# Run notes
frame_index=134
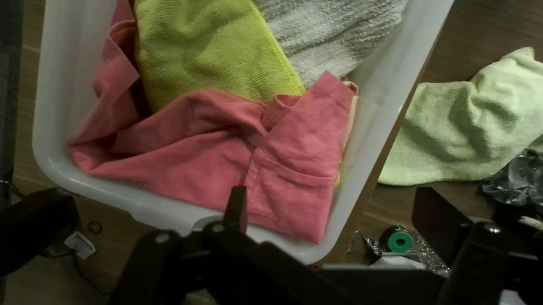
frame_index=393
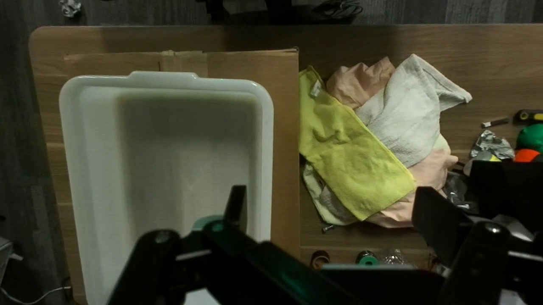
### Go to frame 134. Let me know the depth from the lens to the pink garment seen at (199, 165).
approx. 10.7in

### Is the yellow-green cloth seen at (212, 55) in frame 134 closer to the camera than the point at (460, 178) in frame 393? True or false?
true

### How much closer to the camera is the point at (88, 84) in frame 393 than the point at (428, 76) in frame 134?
6.5in

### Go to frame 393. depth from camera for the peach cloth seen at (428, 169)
approx. 26.5in

